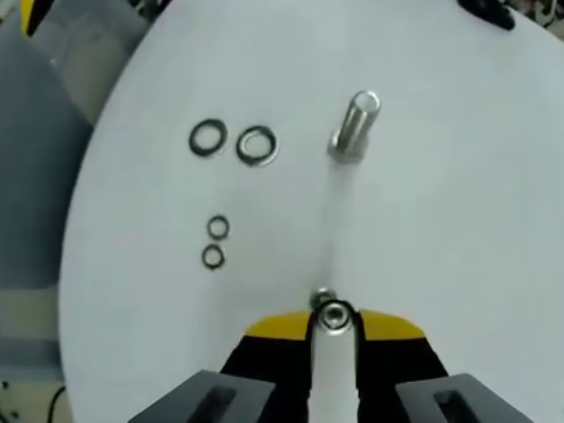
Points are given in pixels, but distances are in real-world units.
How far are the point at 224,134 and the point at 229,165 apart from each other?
2.8 centimetres

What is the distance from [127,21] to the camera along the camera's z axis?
0.249 meters

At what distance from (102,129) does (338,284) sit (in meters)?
0.271

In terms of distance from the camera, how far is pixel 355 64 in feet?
0.757

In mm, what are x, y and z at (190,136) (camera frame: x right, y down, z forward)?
(-80, -62, 220)

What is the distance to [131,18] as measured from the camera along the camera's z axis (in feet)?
0.828

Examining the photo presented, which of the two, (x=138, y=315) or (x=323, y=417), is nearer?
(x=323, y=417)

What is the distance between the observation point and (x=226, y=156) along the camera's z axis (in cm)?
21.5

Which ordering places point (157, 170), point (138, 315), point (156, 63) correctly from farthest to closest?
point (156, 63)
point (157, 170)
point (138, 315)

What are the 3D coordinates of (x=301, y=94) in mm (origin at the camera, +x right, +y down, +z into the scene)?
(15, -103, 225)

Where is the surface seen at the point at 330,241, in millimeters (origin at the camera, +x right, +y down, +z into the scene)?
(35, 22, 197)

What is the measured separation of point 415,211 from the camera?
19.8 cm

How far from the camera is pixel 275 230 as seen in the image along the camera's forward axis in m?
0.201

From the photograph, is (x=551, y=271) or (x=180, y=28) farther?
(x=180, y=28)

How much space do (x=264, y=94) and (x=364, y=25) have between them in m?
0.149

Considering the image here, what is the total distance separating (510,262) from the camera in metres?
0.182

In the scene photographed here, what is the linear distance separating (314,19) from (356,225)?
0.230 m

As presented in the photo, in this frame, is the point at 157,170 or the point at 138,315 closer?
the point at 138,315

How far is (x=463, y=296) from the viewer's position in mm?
181

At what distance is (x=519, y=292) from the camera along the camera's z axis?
175 mm

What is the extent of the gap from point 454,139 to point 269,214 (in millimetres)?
181

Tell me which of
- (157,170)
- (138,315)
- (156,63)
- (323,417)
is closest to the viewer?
(323,417)

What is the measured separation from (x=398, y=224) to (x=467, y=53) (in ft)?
0.798
